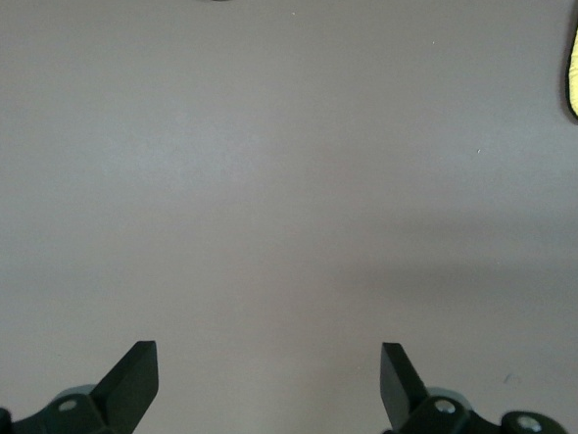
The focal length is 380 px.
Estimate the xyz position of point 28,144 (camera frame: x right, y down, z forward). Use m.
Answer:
(-0.430, -0.120, 0.628)

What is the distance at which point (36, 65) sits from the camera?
0.62m

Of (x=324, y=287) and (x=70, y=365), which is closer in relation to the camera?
(x=324, y=287)

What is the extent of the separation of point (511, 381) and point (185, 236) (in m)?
0.59

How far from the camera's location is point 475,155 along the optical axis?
0.59 metres

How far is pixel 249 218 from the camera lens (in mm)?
617

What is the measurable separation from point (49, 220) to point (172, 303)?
24.9 centimetres

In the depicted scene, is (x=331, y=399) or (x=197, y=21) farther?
(x=331, y=399)

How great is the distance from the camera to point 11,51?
0.62 m

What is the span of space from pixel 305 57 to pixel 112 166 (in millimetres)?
357

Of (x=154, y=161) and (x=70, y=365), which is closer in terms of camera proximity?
(x=154, y=161)

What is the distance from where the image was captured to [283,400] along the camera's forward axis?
2.107ft

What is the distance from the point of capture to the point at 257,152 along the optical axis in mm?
608

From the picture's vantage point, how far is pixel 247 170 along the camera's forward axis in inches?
24.07

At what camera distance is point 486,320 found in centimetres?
61.2

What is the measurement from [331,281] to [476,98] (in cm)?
36.6

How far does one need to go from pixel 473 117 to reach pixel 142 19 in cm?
54.2

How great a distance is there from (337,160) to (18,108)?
529 millimetres

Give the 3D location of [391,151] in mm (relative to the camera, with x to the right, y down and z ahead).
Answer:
(161, -103, 596)

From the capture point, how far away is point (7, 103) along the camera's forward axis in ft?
2.05

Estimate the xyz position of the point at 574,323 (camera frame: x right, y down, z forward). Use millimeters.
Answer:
(465, 174, 606)
